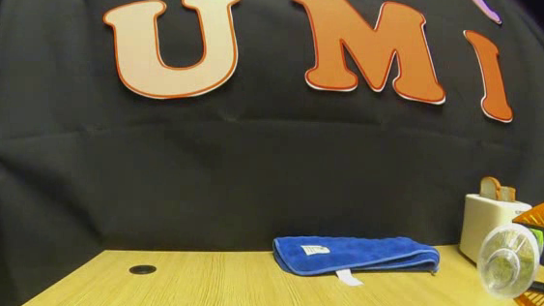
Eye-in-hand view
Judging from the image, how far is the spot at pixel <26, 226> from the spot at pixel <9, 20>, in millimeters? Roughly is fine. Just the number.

625

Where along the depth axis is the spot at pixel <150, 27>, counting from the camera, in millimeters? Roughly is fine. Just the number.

633

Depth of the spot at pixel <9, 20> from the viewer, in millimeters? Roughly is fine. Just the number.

519

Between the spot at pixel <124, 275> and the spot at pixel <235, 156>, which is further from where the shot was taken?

spot at pixel <235, 156>

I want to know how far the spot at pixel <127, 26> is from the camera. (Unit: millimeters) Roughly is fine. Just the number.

623

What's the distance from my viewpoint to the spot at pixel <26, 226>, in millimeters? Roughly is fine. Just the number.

538

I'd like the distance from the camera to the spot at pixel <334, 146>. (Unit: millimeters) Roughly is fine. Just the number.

697

